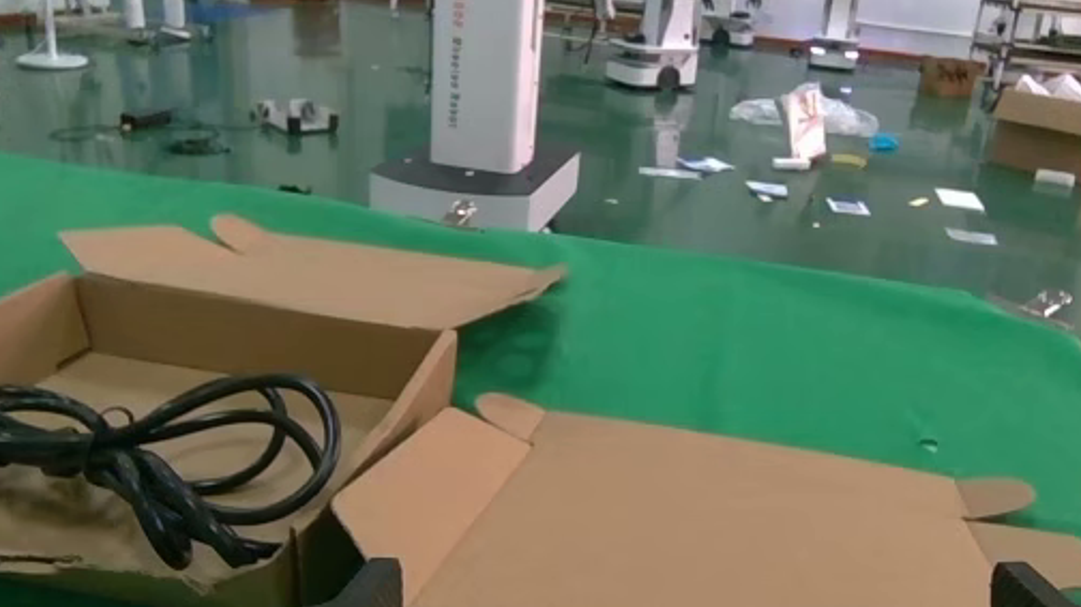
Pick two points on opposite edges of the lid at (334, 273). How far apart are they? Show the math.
Real span ≈ 30.8 cm
Opposite edges: (66, 232), (519, 302)
Span in the image = sqrt((519 - 66)^2 + (302 - 232)^2) = 458 px
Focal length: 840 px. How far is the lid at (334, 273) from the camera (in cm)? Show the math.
Distance = focal length * real span / span in the image = 840 * 30.8 / 458 = 56.5 cm
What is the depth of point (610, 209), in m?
3.322
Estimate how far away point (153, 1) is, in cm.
558.3
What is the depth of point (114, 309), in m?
0.510
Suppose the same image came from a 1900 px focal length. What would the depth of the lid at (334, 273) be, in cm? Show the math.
Distance = focal length * real span / span in the image = 1900 * 30.8 / 458 = 127.8 cm
